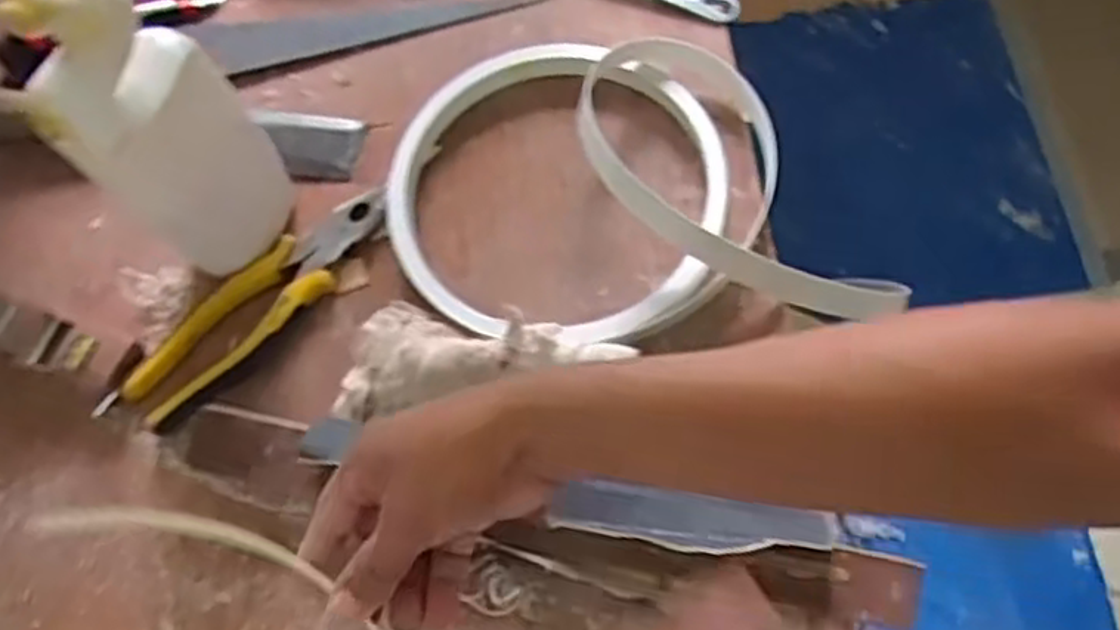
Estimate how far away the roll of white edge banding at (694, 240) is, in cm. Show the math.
Edges: (448, 322), (907, 289)
True size parallel to the image plane: about 31.2 cm
Apparent size = sqrt((907 - 448)^2 + (322 - 289)^2) = 460 px
Focal length: about 990 px
Depth = focal length * true size / apparent size = 990 * 31.2 / 460 = 67.1 cm
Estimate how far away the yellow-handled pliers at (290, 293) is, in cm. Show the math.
Edges: (125, 404), (382, 196)
True size parallel to the image plane: about 22.3 cm
Apparent size = sqrt((382 - 125)^2 + (404 - 196)^2) = 331 px
Depth = focal length * true size / apparent size = 990 * 22.3 / 331 = 66.7 cm
